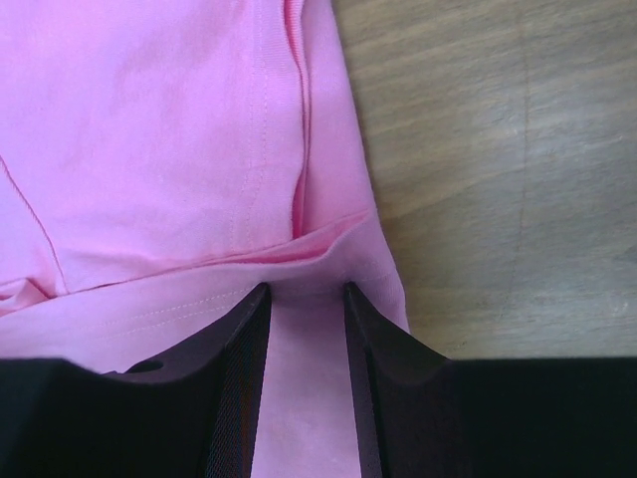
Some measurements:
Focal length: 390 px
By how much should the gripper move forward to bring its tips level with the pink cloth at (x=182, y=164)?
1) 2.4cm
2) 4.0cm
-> 2)
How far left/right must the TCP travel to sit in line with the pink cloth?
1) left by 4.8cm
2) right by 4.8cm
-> 1)
